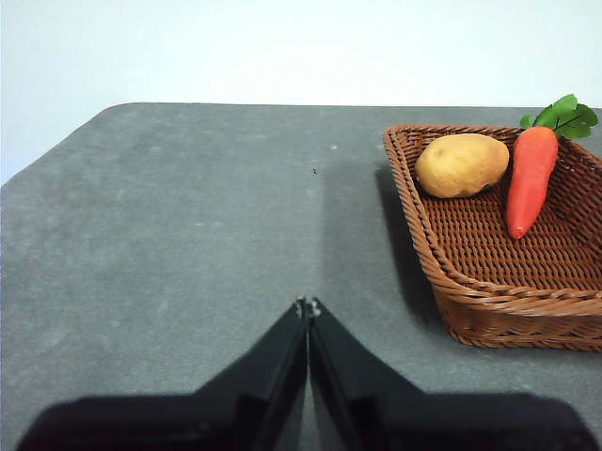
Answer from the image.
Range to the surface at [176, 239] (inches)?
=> 14.6
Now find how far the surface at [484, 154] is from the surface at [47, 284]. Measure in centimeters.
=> 38.3
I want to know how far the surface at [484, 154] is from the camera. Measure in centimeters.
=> 40.1
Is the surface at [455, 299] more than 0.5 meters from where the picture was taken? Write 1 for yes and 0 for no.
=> 0
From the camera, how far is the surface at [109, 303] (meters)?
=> 0.300
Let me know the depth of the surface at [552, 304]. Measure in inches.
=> 8.4
